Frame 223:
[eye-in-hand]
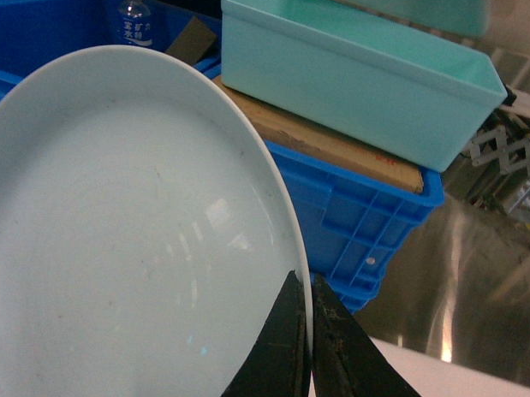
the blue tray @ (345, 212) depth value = 0.37 m
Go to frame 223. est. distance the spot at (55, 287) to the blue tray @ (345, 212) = 0.29 m
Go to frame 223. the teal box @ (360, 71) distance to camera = 0.37 m
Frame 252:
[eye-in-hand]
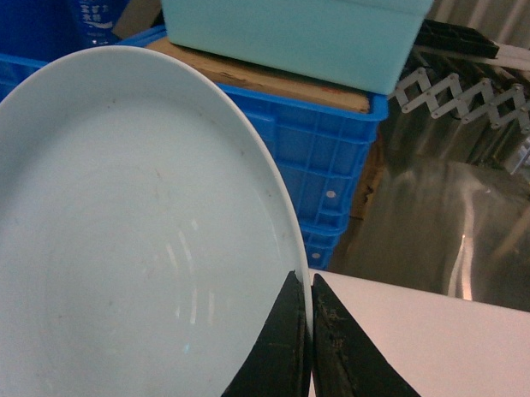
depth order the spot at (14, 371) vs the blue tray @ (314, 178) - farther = the blue tray @ (314, 178)
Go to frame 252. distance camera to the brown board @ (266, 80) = 0.41 m
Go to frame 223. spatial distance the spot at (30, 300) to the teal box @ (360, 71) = 0.35 m
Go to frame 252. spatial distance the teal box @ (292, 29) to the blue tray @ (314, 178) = 0.17 m
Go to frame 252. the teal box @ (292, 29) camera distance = 0.39 m
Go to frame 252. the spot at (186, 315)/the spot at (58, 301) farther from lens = the spot at (58, 301)
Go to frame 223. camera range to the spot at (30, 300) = 0.14 m
